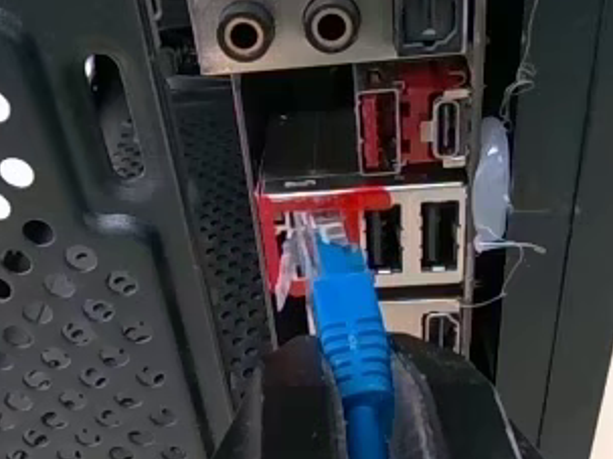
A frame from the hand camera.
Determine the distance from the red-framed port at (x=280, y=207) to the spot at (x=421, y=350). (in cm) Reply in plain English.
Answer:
As the crow flies, the red-framed port at (x=280, y=207) to the spot at (x=421, y=350) is 4.6 cm.
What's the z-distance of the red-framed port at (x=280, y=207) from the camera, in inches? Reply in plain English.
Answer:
The camera is separated from the red-framed port at (x=280, y=207) by 4.9 in.
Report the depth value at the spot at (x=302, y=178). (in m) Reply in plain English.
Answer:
The spot at (x=302, y=178) lies at roughly 0.125 m from the camera.
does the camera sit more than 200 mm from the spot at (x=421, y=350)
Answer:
no
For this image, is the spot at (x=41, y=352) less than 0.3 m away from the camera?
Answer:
yes
